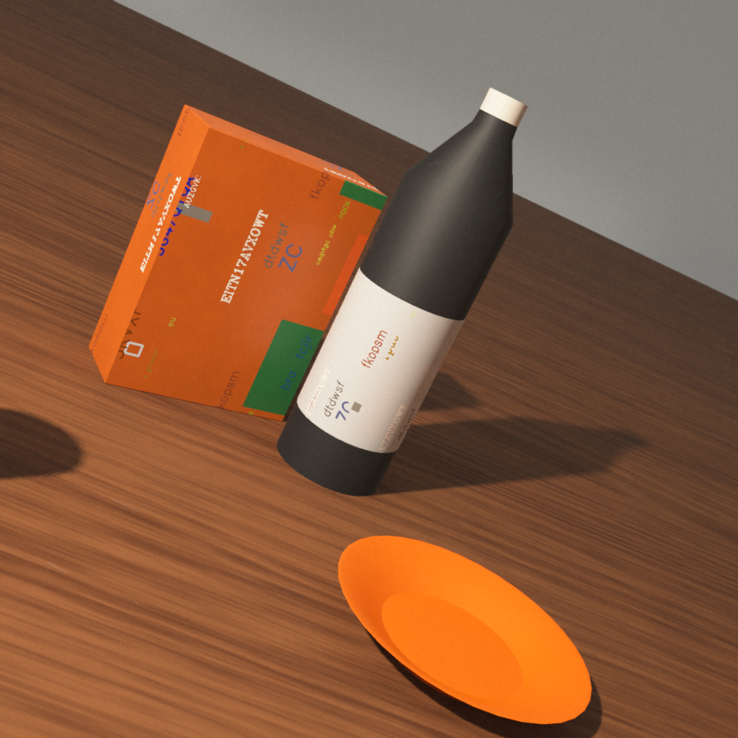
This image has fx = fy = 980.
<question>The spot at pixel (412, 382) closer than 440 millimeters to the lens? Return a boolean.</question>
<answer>False</answer>
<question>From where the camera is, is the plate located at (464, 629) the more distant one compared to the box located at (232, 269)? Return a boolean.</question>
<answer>False</answer>
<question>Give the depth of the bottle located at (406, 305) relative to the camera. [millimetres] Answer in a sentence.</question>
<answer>The bottle located at (406, 305) sits 696 millimeters from the camera.</answer>
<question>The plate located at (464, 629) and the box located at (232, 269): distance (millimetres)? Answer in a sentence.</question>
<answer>Taking depth into account, the plate located at (464, 629) and the box located at (232, 269) are 309 millimeters apart.</answer>
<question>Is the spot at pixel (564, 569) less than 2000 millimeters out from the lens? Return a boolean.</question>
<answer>True</answer>
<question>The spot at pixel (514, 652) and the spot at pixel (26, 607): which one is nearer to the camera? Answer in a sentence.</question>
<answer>Measured from the camera, the closer of the spot at pixel (514, 652) and the spot at pixel (26, 607) is the spot at pixel (26, 607).</answer>
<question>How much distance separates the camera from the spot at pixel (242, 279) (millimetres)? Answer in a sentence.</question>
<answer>Along the camera's viewing axis, the spot at pixel (242, 279) is 740 millimeters out.</answer>
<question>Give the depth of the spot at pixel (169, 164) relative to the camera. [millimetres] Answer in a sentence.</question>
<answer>From the viewpoint of this photo, the spot at pixel (169, 164) is 721 millimeters away.</answer>
